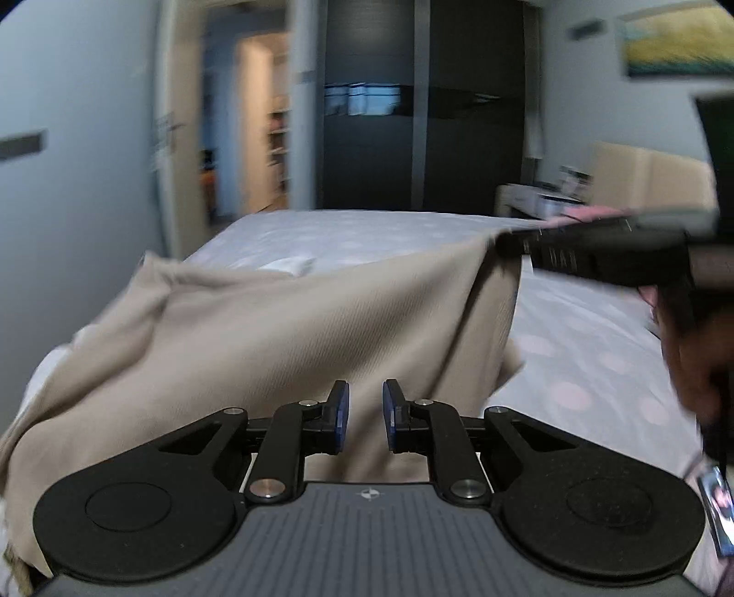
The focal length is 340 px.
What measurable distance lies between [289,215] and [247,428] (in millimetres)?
1546

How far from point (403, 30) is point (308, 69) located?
77.3cm

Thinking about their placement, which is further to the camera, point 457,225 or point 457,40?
point 457,40

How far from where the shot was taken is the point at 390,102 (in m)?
2.200

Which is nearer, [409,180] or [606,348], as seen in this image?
[606,348]

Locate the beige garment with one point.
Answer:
(275, 331)

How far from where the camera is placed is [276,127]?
373.6cm

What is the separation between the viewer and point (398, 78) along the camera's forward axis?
83.22 inches

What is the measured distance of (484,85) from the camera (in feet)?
6.972

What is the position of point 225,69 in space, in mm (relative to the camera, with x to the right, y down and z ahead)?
(-1571, -2550, 2820)

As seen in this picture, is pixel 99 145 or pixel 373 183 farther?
pixel 373 183

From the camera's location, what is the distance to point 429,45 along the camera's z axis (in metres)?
1.982

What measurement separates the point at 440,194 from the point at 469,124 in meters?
0.614

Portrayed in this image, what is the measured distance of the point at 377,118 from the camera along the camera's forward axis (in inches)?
88.78

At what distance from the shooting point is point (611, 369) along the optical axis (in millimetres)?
526

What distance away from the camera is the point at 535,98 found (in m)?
2.159

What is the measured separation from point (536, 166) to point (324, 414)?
293.2cm

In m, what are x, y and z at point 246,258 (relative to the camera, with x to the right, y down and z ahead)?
(-0.385, -0.143, 1.013)
